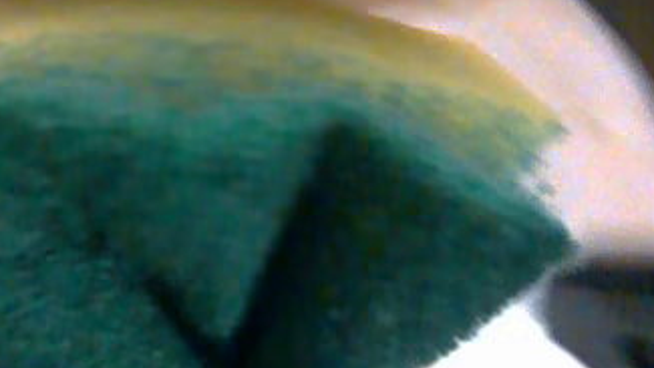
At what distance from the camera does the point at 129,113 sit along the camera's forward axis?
7.8cm

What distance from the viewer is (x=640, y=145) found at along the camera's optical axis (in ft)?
0.405

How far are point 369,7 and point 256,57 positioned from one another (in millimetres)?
18

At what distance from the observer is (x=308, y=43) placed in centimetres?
8.7

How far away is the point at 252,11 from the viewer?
0.084 meters

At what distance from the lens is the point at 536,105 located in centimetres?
10.8

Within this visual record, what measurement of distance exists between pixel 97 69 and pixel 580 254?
0.092m

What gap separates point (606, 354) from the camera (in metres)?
0.113

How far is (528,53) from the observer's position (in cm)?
10.5

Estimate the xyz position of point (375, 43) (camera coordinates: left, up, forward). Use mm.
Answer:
(-6, 19, 92)

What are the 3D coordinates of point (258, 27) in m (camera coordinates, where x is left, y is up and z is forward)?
(0.009, 0.020, 0.084)

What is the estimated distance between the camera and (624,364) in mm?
111

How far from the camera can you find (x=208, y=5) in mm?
81

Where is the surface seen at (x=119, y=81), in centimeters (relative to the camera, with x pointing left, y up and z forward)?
(2.5, 1.2, 7.7)

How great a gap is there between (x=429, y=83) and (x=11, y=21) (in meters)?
0.057

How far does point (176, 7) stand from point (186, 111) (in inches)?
0.51
